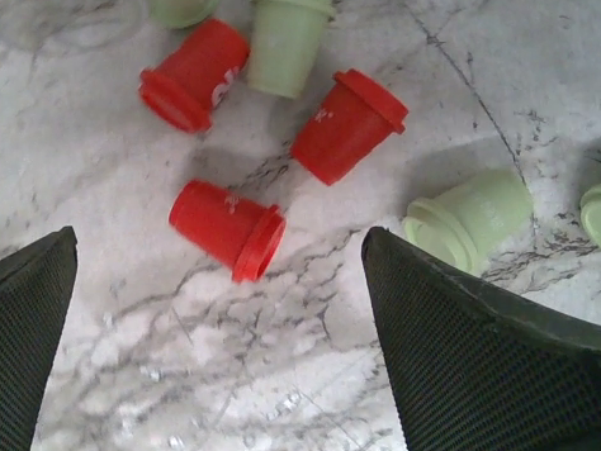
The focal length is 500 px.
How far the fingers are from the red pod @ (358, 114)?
I estimate 8.5 cm.

